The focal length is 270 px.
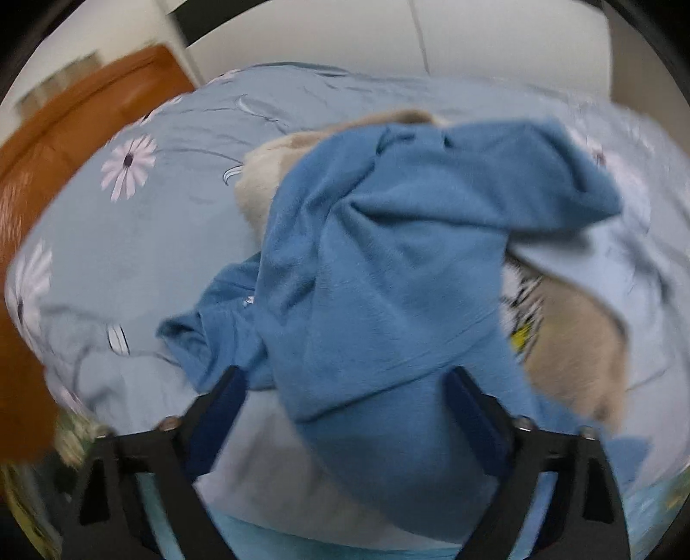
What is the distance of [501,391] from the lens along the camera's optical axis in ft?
0.321

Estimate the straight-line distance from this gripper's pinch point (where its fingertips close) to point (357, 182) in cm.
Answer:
10.5

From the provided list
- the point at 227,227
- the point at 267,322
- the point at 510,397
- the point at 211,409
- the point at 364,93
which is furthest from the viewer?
the point at 364,93

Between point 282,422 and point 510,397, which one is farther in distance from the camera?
point 282,422

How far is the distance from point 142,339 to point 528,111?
78.1 centimetres

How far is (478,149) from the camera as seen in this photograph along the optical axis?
133 mm

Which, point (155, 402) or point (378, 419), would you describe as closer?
point (378, 419)

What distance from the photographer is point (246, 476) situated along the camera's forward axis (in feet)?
0.506

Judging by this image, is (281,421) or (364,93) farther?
(364,93)

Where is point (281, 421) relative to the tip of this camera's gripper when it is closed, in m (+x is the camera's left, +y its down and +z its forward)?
(0.046, 0.051, 0.039)

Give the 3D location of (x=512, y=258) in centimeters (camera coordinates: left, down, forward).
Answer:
(-9.5, -2.2, 12.8)

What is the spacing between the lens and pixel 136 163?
1.126 feet

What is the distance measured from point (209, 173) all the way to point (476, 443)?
1.806 ft

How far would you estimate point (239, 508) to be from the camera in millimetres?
149

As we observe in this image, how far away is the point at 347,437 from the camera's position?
0.110 metres

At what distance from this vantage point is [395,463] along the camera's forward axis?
9.8cm

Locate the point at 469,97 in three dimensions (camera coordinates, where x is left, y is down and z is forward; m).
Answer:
(-0.294, -0.471, 0.442)

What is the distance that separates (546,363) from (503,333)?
2.9 cm

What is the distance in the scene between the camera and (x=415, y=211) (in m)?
0.140

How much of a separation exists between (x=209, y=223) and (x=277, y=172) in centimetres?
25.6

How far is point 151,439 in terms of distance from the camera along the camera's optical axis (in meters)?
0.053

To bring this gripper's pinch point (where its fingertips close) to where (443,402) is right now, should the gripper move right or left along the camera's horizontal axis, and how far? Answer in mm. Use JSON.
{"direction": "right", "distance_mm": 40}

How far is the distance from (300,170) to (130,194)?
0.419 meters

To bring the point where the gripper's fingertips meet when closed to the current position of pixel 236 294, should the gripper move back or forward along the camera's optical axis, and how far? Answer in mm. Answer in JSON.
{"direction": "forward", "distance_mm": 83}

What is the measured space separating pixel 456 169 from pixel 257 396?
0.209 m

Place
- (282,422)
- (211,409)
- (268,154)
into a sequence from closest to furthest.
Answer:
(211,409) < (282,422) < (268,154)

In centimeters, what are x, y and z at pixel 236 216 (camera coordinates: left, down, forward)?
(17.1, -12.7, 37.9)
